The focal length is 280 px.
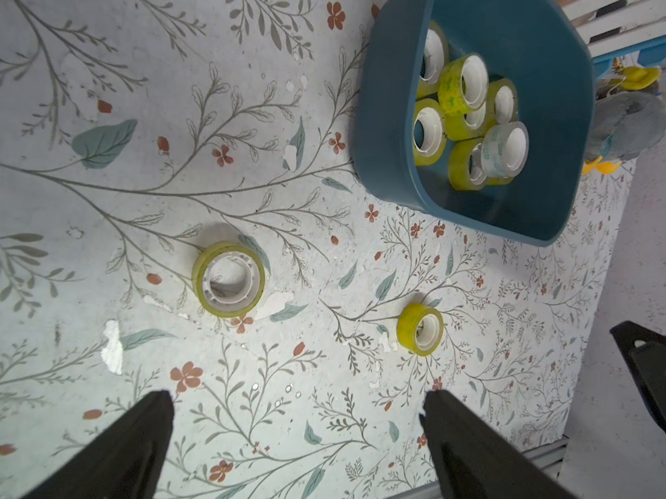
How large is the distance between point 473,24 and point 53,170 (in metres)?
0.32

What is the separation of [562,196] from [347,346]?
26.3cm

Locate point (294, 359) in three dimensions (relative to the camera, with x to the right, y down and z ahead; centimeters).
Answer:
(-3.2, 8.3, 22.2)

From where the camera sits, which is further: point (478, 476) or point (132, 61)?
point (132, 61)

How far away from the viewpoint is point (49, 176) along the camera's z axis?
0.403 feet

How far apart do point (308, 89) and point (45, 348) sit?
8.40 inches

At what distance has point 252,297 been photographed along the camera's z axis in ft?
0.59

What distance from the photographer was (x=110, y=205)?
5.46 inches

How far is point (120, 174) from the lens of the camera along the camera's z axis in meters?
0.14

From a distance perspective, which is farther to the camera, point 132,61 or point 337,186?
point 337,186

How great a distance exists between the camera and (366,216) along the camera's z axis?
245mm

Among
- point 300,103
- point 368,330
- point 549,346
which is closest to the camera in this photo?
point 300,103

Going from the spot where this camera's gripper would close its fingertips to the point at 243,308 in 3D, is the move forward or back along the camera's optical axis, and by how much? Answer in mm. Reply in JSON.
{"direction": "forward", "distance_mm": 80}

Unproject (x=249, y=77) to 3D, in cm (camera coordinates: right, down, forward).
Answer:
(-5.4, -10.2, 17.2)

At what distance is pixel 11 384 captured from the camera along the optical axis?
0.12m

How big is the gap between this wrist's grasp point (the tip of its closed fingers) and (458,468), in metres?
0.05

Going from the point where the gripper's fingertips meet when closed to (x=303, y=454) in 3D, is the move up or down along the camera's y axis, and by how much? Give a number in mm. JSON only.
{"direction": "down", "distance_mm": 116}

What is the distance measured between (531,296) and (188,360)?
0.49 meters

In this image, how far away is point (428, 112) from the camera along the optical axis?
0.25 meters

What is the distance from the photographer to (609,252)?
632 millimetres

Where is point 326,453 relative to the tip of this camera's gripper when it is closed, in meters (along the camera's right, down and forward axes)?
(0.003, 0.124, 0.160)

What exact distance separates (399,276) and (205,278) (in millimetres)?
184

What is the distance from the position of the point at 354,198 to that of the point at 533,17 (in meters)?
0.20

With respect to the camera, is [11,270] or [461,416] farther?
[11,270]

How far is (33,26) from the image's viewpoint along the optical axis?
0.11 metres

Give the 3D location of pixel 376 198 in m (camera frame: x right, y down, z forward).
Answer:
(0.036, -0.042, 0.248)

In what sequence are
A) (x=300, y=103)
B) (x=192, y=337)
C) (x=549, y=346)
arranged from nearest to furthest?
(x=192, y=337) → (x=300, y=103) → (x=549, y=346)
